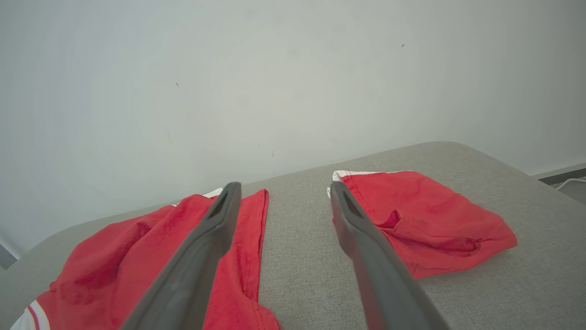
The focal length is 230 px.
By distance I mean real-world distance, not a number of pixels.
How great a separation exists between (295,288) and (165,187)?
1.925 ft

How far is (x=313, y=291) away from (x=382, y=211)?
0.400ft

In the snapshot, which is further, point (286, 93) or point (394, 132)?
point (394, 132)

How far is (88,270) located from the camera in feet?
0.91

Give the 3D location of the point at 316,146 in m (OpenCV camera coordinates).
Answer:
(0.069, -0.050, 0.641)

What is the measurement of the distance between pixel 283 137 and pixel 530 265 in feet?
1.71

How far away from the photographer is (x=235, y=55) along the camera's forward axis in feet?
1.75

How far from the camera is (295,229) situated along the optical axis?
324 millimetres

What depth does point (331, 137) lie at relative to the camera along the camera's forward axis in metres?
0.63

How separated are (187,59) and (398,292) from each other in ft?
2.04

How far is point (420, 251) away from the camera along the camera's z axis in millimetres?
208

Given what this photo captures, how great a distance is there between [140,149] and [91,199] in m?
0.27

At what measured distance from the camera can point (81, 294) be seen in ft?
0.84

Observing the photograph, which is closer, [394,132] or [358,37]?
[358,37]

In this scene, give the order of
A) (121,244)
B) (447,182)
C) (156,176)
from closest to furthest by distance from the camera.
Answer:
(121,244), (447,182), (156,176)

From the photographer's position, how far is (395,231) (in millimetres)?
211

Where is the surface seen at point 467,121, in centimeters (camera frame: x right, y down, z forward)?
(49.7, -12.2, 62.1)

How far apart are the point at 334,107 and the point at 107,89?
58.5 centimetres

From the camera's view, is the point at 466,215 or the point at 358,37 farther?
the point at 358,37

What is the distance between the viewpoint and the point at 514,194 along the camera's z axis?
12.05 inches

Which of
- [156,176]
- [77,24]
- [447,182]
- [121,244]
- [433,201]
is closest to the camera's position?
[433,201]

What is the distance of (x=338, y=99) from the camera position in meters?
0.59

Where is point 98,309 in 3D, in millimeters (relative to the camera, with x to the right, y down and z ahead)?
(-234, 175, 256)
